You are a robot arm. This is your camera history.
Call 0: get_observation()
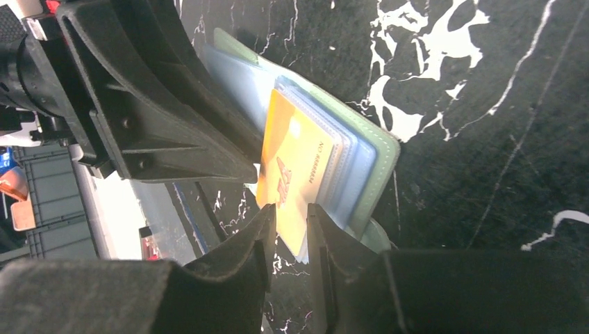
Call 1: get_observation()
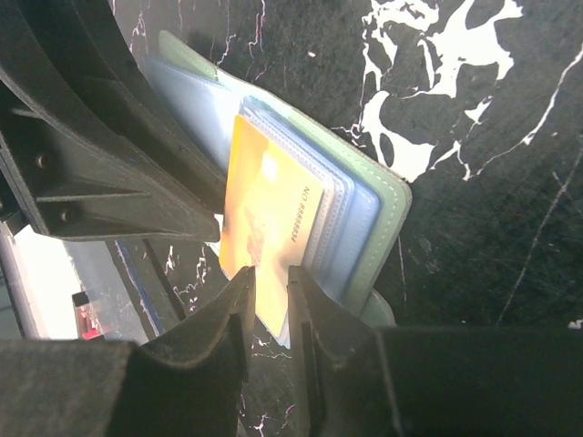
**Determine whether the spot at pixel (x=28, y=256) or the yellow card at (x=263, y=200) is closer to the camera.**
yellow card at (x=263, y=200)

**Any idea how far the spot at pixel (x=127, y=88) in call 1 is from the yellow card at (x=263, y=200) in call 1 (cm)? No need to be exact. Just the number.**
8

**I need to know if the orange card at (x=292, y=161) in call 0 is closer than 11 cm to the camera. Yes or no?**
No.

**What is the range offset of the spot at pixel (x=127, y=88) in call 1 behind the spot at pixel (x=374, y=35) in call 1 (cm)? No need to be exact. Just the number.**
6

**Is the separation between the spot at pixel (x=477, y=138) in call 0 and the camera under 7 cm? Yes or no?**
No.

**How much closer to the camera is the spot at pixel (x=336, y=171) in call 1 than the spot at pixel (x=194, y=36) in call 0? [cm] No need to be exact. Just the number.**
14

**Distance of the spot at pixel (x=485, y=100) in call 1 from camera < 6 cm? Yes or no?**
No.

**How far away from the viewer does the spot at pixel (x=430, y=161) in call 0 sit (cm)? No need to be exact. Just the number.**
11

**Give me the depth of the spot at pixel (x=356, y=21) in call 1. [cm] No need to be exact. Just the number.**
12

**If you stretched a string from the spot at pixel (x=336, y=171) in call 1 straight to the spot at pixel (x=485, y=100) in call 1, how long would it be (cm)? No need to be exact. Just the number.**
5

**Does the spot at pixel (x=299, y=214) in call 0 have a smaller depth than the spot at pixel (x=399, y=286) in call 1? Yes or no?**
No.

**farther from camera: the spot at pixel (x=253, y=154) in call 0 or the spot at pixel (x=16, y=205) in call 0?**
spot at pixel (x=16, y=205) in call 0

